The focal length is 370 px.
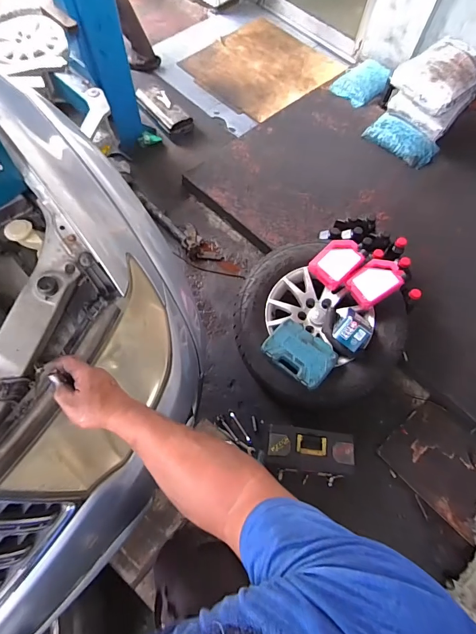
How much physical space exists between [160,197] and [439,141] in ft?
5.728

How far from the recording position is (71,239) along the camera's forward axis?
64.6 cm

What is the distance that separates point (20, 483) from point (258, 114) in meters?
2.498

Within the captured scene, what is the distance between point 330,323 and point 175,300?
940 mm

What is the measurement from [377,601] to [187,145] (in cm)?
244.8

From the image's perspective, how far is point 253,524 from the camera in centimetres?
36.6

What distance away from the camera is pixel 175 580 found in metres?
0.675

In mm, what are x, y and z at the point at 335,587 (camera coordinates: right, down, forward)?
(66, 183, 247)

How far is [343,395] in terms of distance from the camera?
1545 mm

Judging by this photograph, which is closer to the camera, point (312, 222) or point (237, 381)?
point (237, 381)

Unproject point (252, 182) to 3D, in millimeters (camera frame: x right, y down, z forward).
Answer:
(84, -803, 2191)

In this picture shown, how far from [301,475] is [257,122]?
2.092 meters

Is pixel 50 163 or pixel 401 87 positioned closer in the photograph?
pixel 50 163

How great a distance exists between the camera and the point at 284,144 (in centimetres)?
215.5

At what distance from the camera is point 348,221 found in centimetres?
180.4

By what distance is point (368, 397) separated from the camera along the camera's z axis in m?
1.605

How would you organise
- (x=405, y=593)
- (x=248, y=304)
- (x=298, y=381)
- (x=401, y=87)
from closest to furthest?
(x=405, y=593) → (x=298, y=381) → (x=248, y=304) → (x=401, y=87)

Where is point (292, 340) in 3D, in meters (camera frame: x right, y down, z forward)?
(0.223, 0.097, 1.498)

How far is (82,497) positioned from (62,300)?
34.5cm

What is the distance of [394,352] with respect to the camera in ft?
5.190

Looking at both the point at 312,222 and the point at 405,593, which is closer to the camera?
the point at 405,593

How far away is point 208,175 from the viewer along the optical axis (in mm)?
2280

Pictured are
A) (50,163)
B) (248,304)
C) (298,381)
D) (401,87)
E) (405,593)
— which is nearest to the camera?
(405,593)
